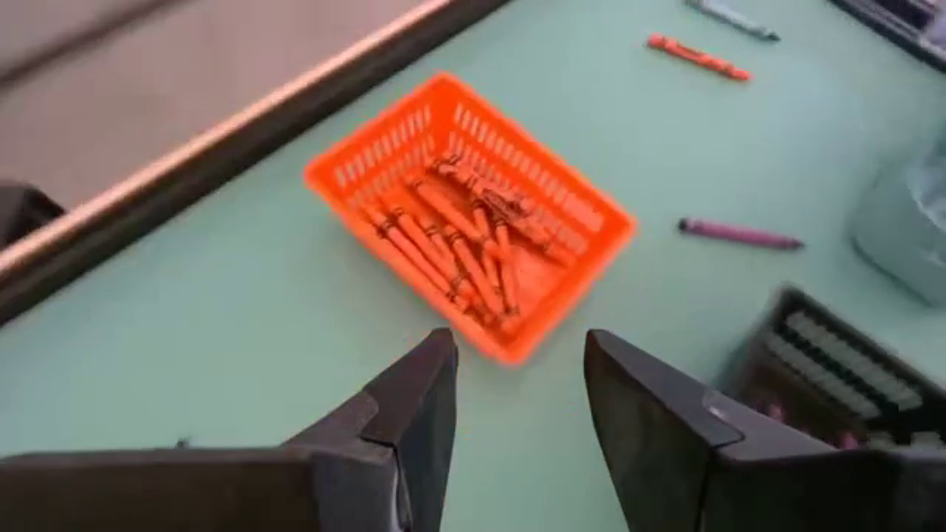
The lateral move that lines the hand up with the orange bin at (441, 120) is 3.5 cm left.
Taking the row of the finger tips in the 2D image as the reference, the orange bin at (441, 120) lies above it.
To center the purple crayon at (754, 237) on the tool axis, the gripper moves 18.6 cm right and 3.7 cm down.
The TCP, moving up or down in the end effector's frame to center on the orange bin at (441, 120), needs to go 4.1 cm up.
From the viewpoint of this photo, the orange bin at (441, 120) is 31.5 cm away.
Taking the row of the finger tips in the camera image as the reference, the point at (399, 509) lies below it.
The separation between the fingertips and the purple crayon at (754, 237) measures 29.9 cm.
